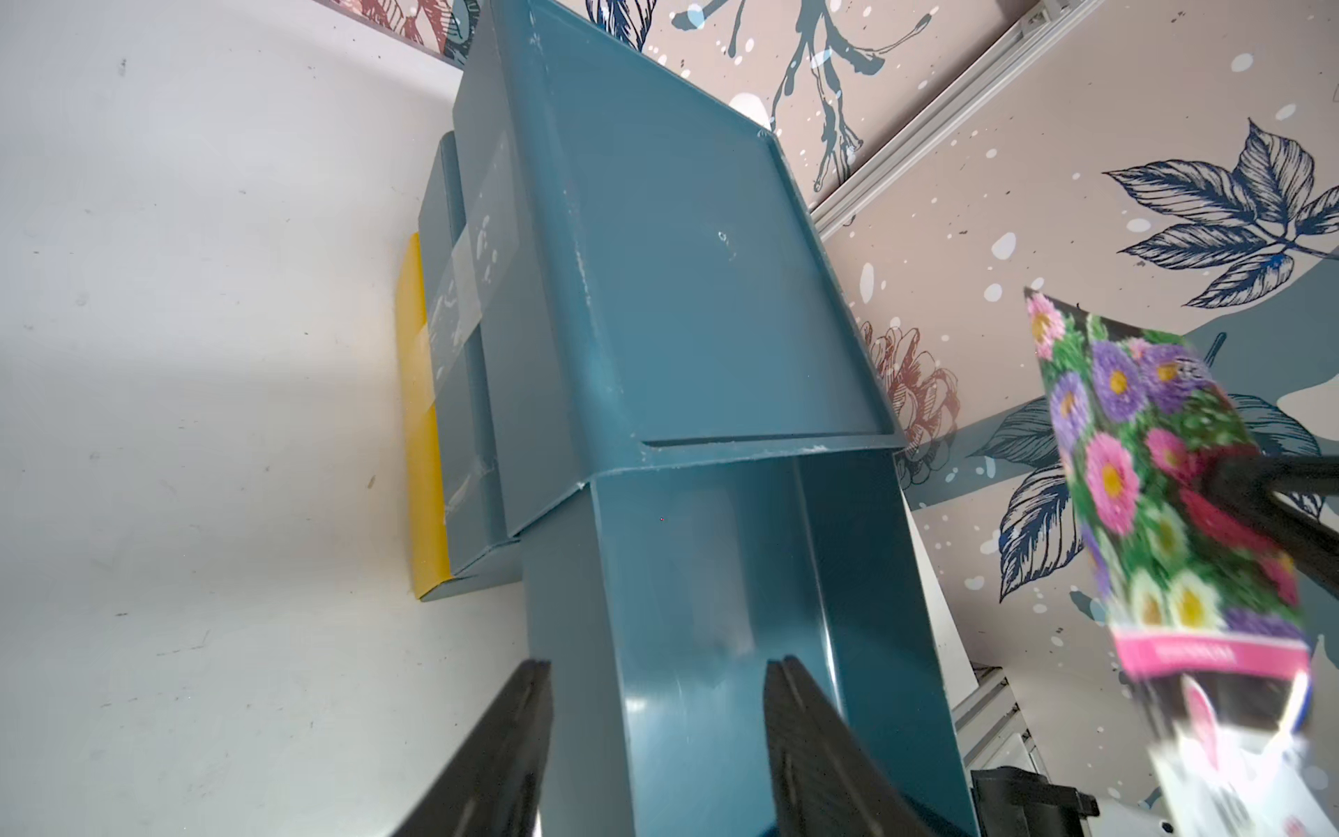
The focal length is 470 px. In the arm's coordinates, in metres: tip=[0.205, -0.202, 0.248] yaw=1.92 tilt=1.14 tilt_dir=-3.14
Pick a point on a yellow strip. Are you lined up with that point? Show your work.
Yellow strip: pixel (425, 573)
Where the gripper would land if it went straight down: (407, 707)
Gap right in the image ≈ -0.013 m (as if seen from straight overhead; perspective puts the point's pixel right of the landing spot)
Gap up in the image ≈ 0.058 m
Image right, in the arm's axes = (cos(yaw), sin(yaw)) = (cos(1.92), sin(1.92)) = (-0.342, 0.940)
Image up, in the arm's axes = (-sin(yaw), cos(yaw)) = (-0.940, -0.342)
Move = gap right × image right + gap up × image up = -0.013 × (-0.342, 0.940) + 0.058 × (-0.940, -0.342) = (-0.050, -0.032) m
New position = tip + move = (0.205, -0.202) + (-0.050, -0.032) = (0.155, -0.234) m
Distance to move = √((-0.050)² + (-0.032)²) = 0.059 m
Lined up (within 0.02 m)? 0.059 ≥ 0.02, so no
